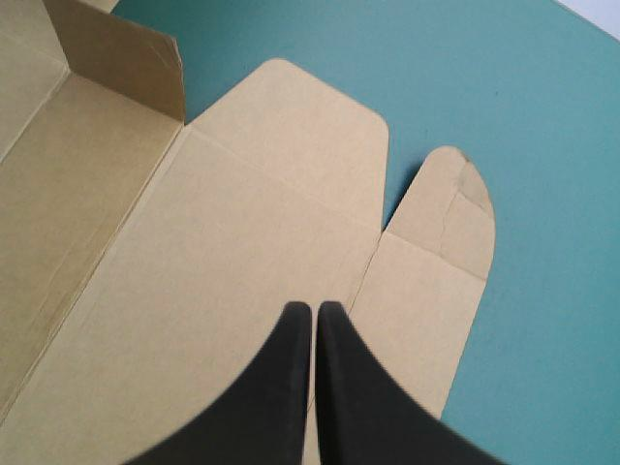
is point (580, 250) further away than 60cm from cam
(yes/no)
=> No.
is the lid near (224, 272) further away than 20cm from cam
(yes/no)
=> Yes.
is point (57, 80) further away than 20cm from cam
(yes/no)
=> Yes.
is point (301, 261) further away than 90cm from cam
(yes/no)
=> No.
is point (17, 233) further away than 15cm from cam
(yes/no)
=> Yes.
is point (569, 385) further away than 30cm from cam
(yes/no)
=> Yes.
